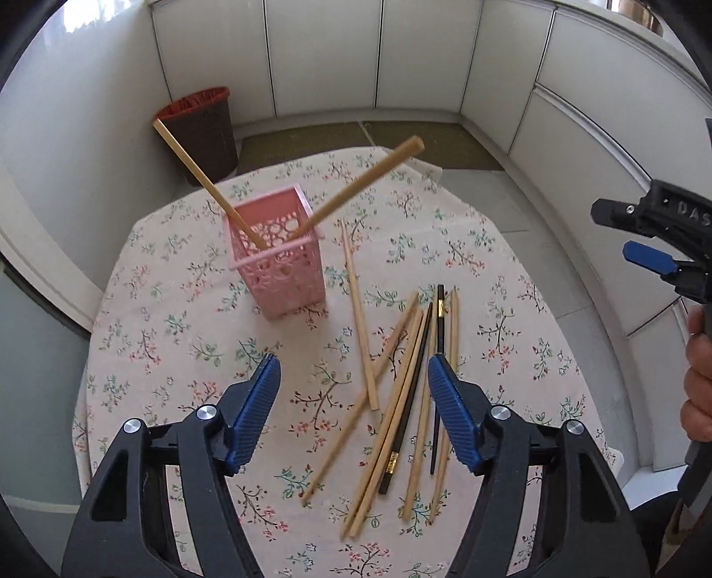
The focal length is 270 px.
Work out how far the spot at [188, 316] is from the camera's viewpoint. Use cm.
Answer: 27.2
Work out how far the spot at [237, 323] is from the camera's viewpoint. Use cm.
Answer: 27.2
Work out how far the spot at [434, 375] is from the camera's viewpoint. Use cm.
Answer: 10.4
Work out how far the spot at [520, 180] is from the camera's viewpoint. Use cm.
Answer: 81.5
